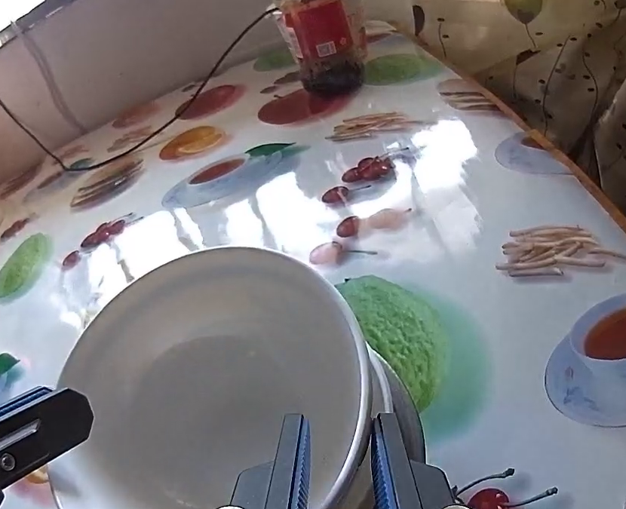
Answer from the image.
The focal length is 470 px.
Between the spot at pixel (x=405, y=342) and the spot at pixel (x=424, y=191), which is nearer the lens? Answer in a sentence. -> Weighing the spot at pixel (x=424, y=191) against the spot at pixel (x=405, y=342) for camera distance, the nearer is the spot at pixel (x=405, y=342).
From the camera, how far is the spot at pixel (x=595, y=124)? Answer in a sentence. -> In this image, the depth of the spot at pixel (x=595, y=124) is roughly 44.2 centimeters.
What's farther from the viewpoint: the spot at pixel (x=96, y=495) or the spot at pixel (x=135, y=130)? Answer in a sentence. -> Given the spot at pixel (x=96, y=495) and the spot at pixel (x=135, y=130), the farther one from the lens is the spot at pixel (x=135, y=130).
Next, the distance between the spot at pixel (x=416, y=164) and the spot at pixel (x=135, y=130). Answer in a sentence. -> As the crow flies, the spot at pixel (x=416, y=164) to the spot at pixel (x=135, y=130) is 41.2 centimeters.
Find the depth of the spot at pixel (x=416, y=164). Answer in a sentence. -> In this image, the depth of the spot at pixel (x=416, y=164) is roughly 32.4 centimeters.
